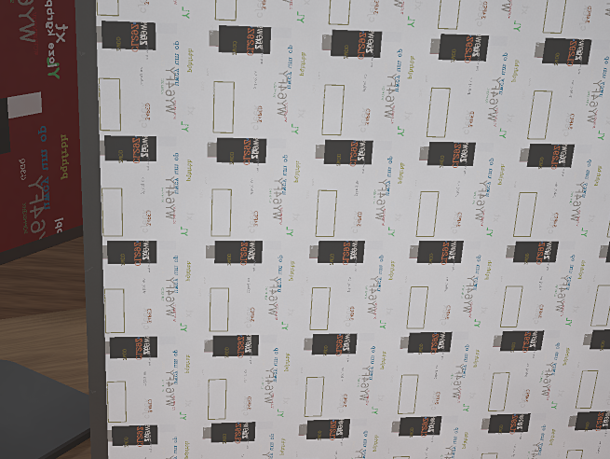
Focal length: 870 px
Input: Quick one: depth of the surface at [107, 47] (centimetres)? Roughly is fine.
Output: 39
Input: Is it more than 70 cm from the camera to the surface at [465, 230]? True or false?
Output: False.
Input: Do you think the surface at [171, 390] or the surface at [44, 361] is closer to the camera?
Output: surface at [171, 390]
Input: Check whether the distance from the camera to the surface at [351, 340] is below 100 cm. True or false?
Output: True.
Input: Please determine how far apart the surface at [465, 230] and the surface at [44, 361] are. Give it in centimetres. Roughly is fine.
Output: 57
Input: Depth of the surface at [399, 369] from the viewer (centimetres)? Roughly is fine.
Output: 47
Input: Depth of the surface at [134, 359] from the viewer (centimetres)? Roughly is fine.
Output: 45
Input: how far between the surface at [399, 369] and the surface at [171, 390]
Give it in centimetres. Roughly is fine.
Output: 12
